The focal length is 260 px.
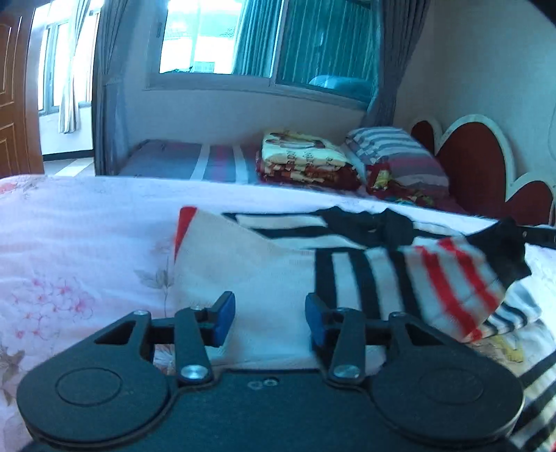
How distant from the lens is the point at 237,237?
0.233 m

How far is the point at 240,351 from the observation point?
13.7 centimetres

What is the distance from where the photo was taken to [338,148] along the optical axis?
1333mm

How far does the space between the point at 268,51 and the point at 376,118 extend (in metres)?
0.899

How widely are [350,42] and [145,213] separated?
2050 millimetres

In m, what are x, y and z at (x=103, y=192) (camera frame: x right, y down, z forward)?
(-0.235, -0.063, 0.303)

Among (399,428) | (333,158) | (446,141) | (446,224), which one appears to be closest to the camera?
(399,428)

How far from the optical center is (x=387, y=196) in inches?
46.37

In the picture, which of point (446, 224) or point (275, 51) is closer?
point (446, 224)

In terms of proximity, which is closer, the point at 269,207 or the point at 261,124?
the point at 269,207

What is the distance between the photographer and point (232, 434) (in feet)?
0.142

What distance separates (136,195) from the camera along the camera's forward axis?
1.015 feet

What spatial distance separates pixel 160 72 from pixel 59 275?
5.463 feet

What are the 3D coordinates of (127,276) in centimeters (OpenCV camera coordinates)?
(-12.1, 3.3, 19.0)

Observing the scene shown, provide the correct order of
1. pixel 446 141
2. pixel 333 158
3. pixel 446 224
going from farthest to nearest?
pixel 446 141
pixel 333 158
pixel 446 224

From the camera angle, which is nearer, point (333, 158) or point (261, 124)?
point (333, 158)

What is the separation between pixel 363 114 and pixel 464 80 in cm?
82.6

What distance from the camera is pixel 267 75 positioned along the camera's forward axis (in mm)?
1491

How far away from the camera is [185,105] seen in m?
1.415

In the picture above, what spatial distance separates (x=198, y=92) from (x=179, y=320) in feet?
5.445

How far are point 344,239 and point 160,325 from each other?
231 mm

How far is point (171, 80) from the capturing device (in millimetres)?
1344

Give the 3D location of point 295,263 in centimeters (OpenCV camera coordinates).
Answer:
(2.2, 2.3, 22.9)
